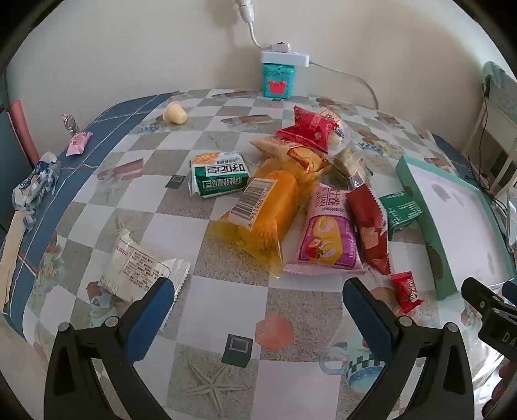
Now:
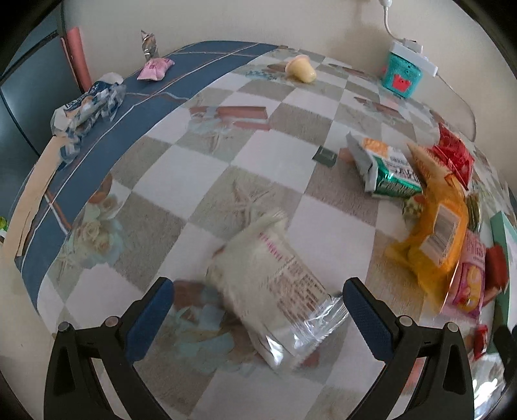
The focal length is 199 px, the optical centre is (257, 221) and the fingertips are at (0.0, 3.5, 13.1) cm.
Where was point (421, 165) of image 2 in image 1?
[266, 153]
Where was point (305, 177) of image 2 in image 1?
[158, 201]
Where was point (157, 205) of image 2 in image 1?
[79, 243]
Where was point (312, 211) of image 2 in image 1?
[159, 222]
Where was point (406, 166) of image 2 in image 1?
[235, 162]
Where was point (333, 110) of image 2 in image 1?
[195, 140]
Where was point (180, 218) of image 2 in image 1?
[90, 247]
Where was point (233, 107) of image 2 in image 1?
[123, 165]
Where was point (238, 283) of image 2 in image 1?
[110, 275]
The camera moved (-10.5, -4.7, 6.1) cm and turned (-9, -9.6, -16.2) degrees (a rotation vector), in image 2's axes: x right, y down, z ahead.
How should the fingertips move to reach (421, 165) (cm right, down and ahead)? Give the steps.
Match in image 1: (266, 153)
Lens distortion: too large to triangulate
Depth ≈ 15.9 cm
Right of the camera ≈ 18.4 cm
Down from the camera ≈ -6.4 cm
Offset = (right, down, depth) - fingertips = (18.4, -6.4, 15.9) - (0.0, 3.5, 13.1) = (18.4, -9.9, 2.8) cm
Between the fingers? no
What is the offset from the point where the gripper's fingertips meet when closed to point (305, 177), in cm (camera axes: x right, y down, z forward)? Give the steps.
Match in image 1: (158, 201)
Lens distortion: too large to triangulate
Depth ≈ 15.9 cm
Right of the camera ≈ 4.0 cm
Down from the camera ≈ -3.7 cm
Offset = (right, down, depth) - fingertips = (4.0, -3.7, 15.9) - (0.0, 3.5, 13.1) = (4.0, -7.2, 2.8) cm
Between the fingers? no
